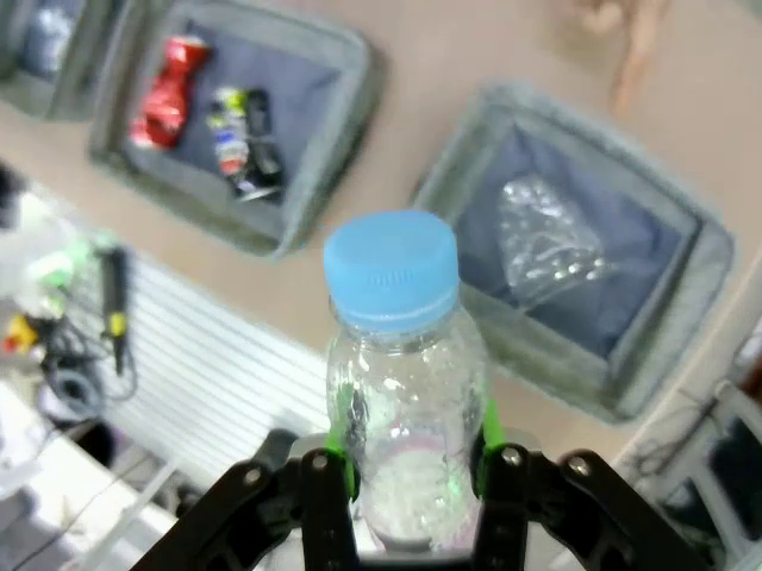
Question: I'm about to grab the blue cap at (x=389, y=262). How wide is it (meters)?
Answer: ~0.029 meters

